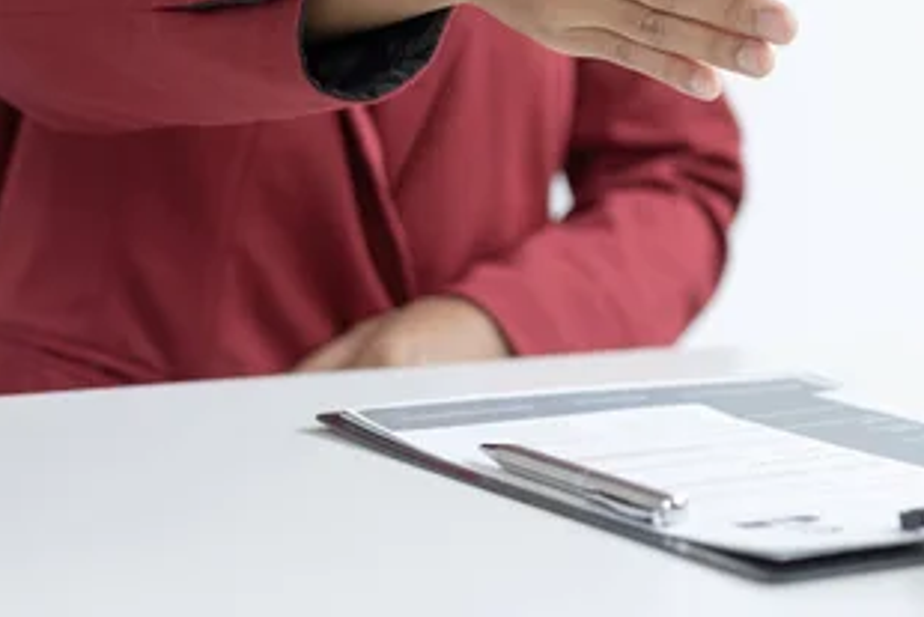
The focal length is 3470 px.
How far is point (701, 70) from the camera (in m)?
1.67
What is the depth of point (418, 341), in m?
2.10
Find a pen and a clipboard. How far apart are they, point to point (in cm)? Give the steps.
Pen: at (588, 484), depth ≈ 140.7 cm
Clipboard: at (663, 508), depth ≈ 135.6 cm
Gap across the image ≈ 3.3 cm
Depth gap = 140.7 - 135.6 = 5.1 cm
Total distance = √(gap across the image² + depth gap²) = √(3.3² + 5.1²) = 6.1 cm
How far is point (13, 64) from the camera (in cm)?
205.6
